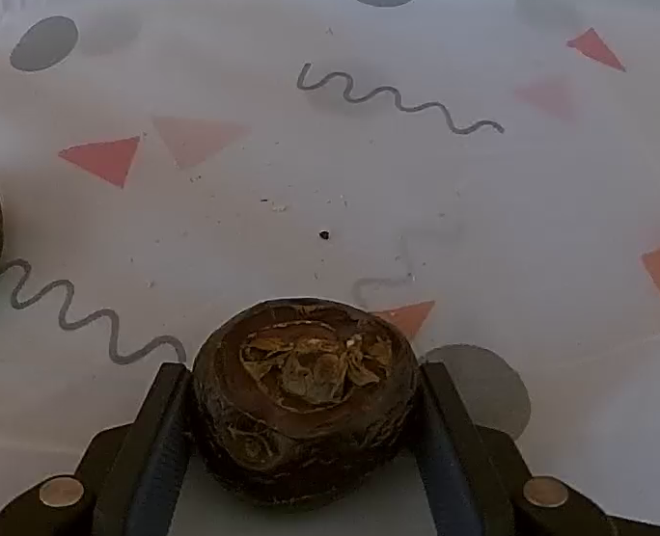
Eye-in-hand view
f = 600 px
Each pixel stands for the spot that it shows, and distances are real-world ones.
Measure how far pixel (248,43) and pixel (271,361) are from each other.
Answer:
about 136 mm
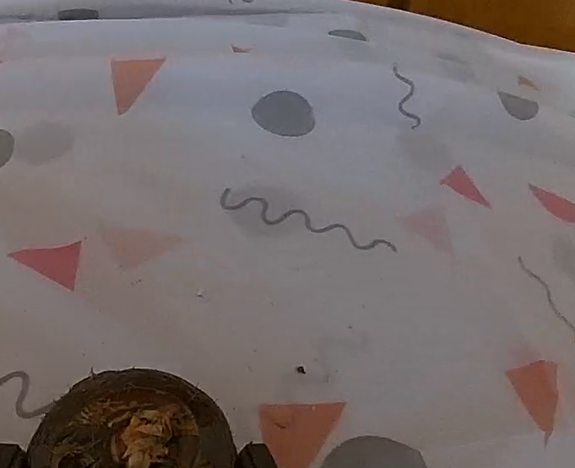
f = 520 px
Measure how far pixel (499,344) and pixel (81,131) are from each other.
Answer:
about 189 mm
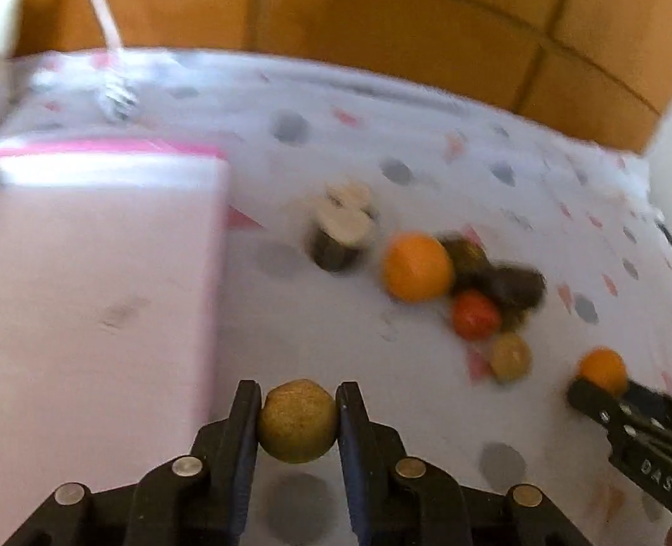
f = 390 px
Measure how far pixel (216,35) and pixel (306,339) are from each other.
Answer:
about 377 mm
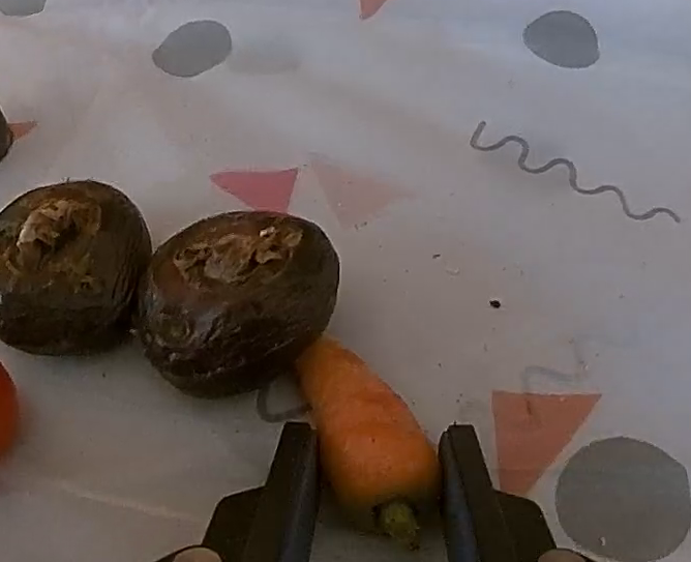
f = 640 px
Measure how far pixel (4,24) and pixel (497,341) are from each other.
Answer:
about 241 mm
